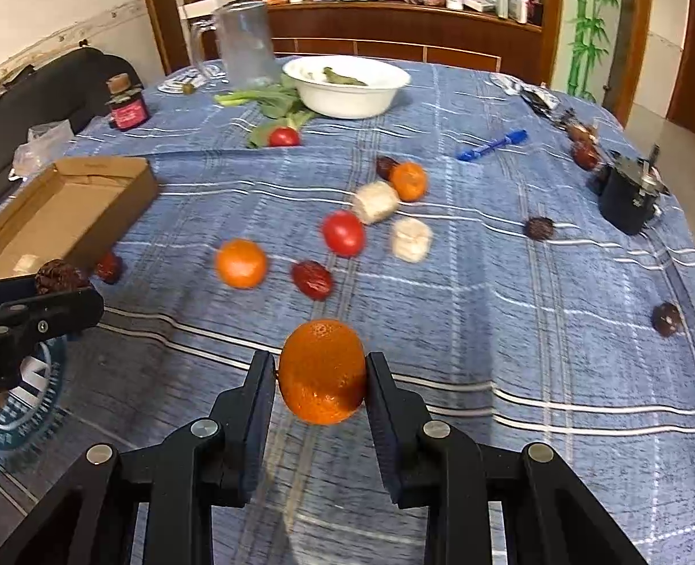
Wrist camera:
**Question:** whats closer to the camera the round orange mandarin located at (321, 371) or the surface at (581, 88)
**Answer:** The nearer one is the round orange mandarin located at (321, 371).

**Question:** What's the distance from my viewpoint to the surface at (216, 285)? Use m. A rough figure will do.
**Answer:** That's 0.24 metres.

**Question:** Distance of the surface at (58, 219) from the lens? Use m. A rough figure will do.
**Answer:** Its depth is about 0.30 metres.

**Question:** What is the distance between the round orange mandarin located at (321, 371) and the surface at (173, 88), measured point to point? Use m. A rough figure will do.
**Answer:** Roughly 0.64 metres.

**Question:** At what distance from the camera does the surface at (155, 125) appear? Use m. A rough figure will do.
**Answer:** Estimated at 0.42 metres.

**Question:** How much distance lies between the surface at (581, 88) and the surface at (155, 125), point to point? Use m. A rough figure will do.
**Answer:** That's roughly 1.12 metres.

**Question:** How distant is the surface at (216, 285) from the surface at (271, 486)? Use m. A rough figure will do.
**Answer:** approx 0.14 metres

